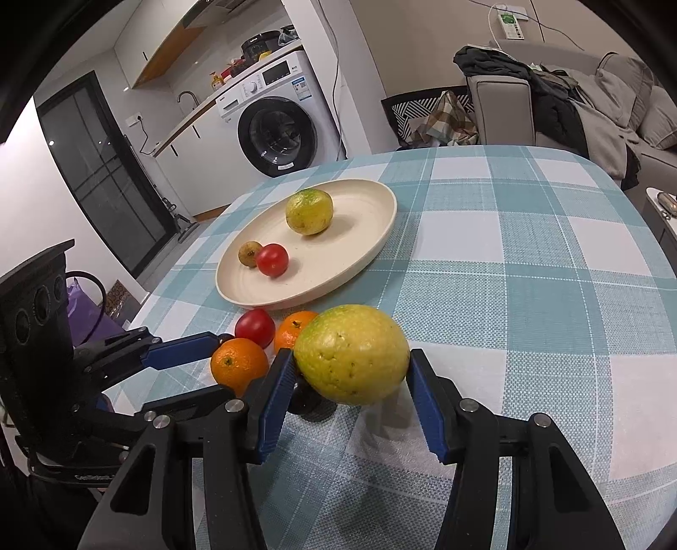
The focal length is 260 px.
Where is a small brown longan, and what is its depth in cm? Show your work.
Pixel: (249, 253)
Opposite edges: (244, 265), (253, 240)
Size in the image = √((253 − 244)² + (265 − 240)²) = 27 px
True size ≈ 2.8 cm
Depth = focal length × true size / size in the image = 260 × 2.8 / 27 = 27.0 cm
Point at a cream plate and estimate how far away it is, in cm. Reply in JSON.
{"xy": [364, 258], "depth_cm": 18.4}
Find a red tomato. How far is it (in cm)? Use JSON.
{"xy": [272, 259], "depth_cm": 22.6}
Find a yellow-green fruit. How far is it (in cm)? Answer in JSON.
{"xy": [352, 353], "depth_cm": 9.9}
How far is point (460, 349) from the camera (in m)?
0.140
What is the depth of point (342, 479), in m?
0.111
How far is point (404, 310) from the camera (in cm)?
17.3
